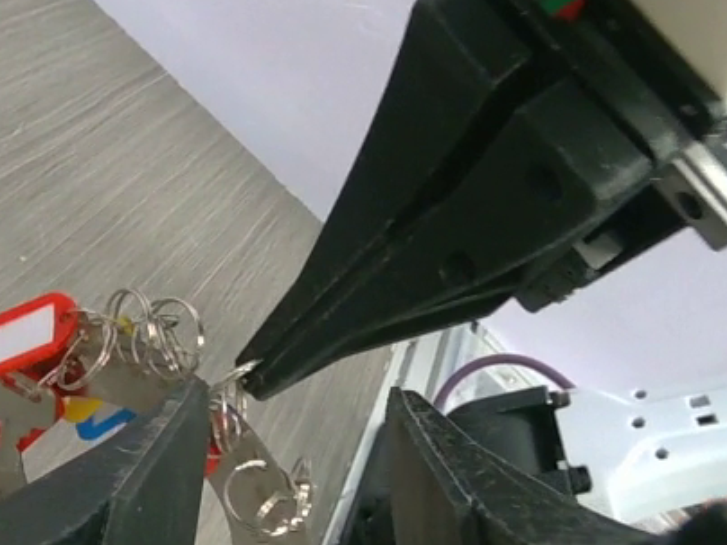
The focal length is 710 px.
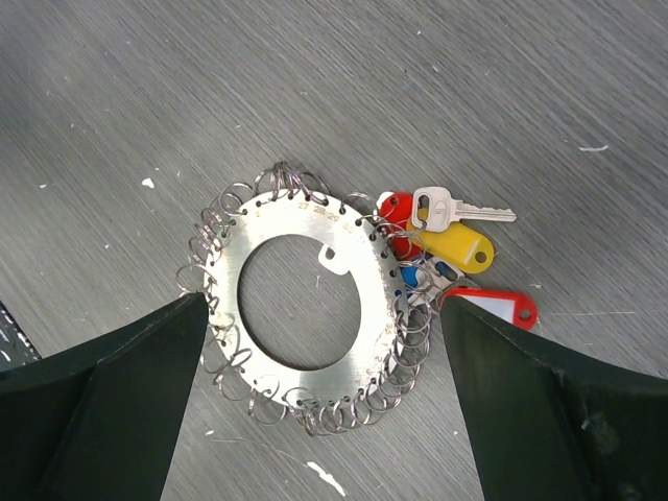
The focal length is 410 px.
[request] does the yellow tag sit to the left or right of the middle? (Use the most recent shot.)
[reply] right
